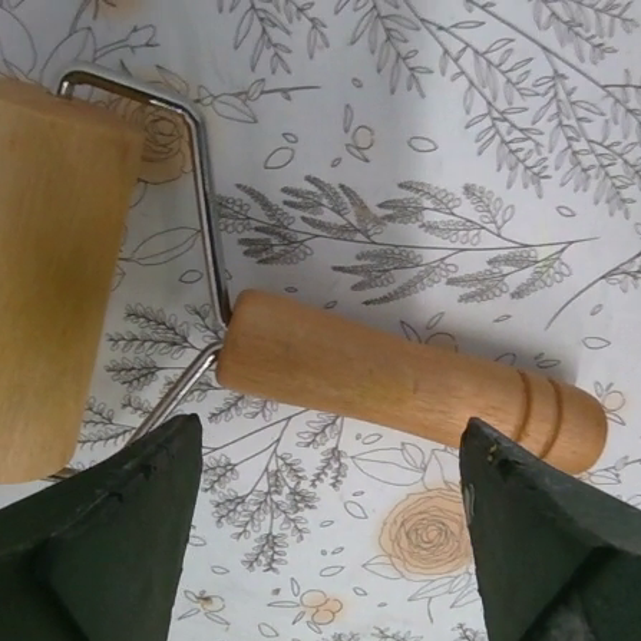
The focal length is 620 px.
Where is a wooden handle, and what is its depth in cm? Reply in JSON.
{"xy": [309, 359], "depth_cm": 16.2}
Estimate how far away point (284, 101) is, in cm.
16.1
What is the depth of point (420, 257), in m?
0.180
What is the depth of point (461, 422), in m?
0.172
